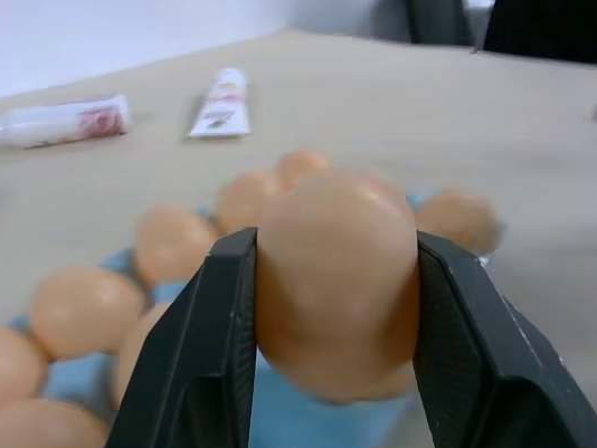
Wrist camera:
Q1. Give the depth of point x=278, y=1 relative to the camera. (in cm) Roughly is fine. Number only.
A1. 83

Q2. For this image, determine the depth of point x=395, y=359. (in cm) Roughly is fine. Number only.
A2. 8

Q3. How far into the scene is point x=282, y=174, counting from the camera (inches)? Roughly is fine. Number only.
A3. 10

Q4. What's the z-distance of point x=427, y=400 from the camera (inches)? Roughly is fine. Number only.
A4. 3

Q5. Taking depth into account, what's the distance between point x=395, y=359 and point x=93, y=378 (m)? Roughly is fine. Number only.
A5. 0.12

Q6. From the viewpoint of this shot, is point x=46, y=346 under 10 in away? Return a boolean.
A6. True

